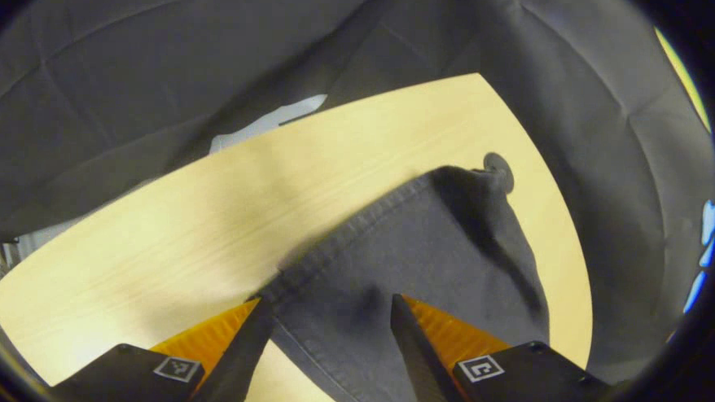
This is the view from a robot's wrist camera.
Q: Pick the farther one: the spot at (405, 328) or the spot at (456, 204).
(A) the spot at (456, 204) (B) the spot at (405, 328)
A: A
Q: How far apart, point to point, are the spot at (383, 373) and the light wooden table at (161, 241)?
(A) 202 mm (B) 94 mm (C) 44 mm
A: A
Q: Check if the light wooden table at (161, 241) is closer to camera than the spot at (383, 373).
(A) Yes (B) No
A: A
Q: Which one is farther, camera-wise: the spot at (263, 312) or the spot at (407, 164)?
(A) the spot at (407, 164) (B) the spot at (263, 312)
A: A
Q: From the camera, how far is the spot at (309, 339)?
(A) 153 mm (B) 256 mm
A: A
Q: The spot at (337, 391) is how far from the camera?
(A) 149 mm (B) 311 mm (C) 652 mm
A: A
